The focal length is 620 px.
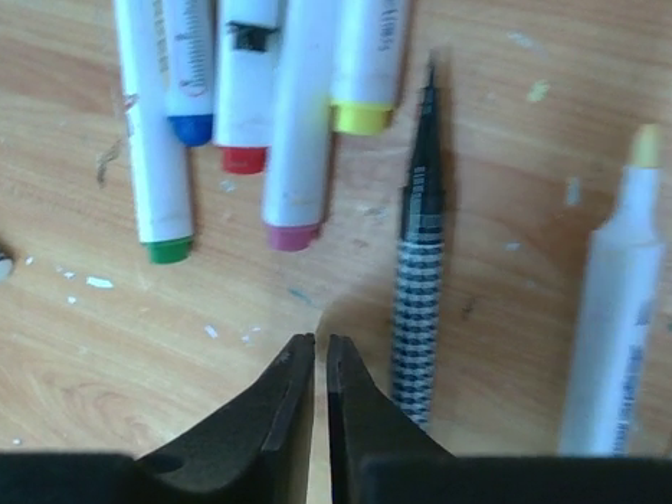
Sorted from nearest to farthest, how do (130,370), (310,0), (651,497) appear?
(651,497), (310,0), (130,370)

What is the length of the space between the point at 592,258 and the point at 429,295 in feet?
0.112

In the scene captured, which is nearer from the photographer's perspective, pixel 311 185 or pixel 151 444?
pixel 311 185

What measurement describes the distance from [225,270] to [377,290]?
4.1 centimetres

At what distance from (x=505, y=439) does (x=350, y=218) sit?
0.062 m

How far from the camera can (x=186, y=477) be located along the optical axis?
0.223ft

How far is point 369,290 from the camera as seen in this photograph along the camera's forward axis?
14.5 centimetres

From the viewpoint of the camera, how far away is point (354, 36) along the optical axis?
12.0cm

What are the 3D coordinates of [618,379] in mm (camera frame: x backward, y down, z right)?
(-119, 25, 55)

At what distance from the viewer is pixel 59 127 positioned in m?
0.169

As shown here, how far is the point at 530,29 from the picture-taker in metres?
0.117

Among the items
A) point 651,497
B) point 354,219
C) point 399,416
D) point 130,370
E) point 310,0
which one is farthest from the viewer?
point 130,370

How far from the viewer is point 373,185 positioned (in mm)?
137

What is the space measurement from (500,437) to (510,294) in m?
0.035

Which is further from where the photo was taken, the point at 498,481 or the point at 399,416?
the point at 399,416

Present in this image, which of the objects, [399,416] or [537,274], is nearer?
[399,416]

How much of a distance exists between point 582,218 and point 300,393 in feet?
0.213

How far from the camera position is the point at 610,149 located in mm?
117

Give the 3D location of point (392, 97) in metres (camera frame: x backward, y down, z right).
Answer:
(-0.126, -0.031, 0.011)

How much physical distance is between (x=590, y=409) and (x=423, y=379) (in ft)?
0.119

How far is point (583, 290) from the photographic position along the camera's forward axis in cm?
12.2

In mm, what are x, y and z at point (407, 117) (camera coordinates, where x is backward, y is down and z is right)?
(-131, -28, 15)

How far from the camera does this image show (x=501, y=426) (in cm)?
14.0
